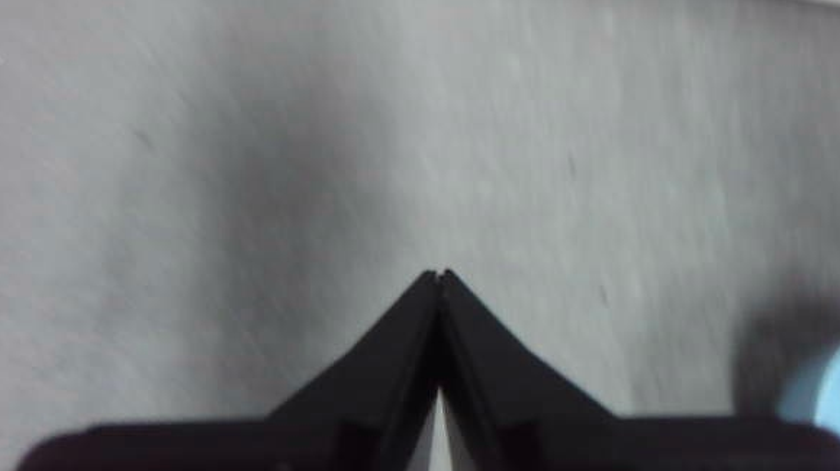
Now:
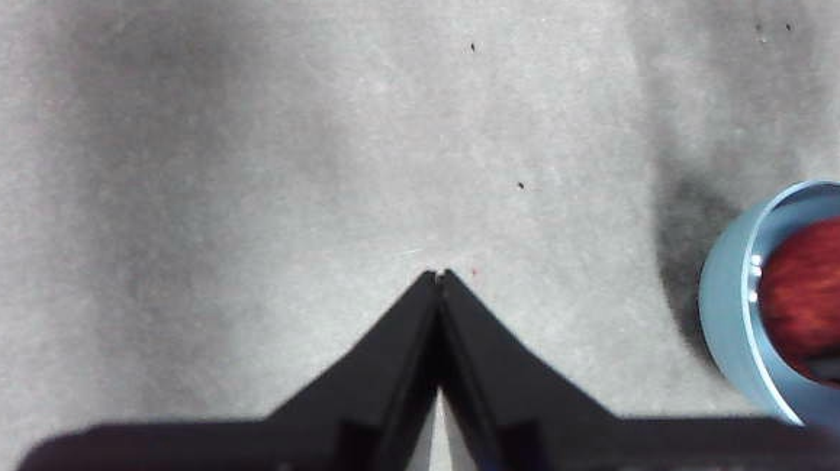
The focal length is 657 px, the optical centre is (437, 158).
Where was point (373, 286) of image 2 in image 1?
hidden
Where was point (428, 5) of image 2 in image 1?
[537, 125]
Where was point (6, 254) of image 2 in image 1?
[170, 281]
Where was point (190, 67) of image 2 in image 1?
[336, 152]
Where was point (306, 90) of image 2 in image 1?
[425, 183]
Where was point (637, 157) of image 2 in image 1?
[720, 288]
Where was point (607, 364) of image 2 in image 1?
out of view
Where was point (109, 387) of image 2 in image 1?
[226, 409]
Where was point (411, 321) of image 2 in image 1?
on the gripper
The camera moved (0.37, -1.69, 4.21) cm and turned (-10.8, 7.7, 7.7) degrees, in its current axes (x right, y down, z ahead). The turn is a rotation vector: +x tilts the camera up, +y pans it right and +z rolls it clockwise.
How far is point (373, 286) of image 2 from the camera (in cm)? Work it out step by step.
In image 1: hidden, so can't triangulate
Estimated depth ~ 28.3 cm
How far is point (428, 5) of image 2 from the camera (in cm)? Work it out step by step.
In image 1: (537, 125)
Lens distortion: small
Corrected for the turn = (537, 125) rotated by (10.8, -7.7, -7.7) degrees = (436, -8)
Parallax in y = -8 - 5 = -13 px
Pixels from centre = -8 - 158 = -166 px
Depth = (focal length * move down - pixels from centre * move ahead) / parallax = (657 * (-1.69) - (-166) * 4.21) / (-13) = (-1110.33 - (-698.86)) / (-13) = -411.47 / (-13) = 31.7 cm
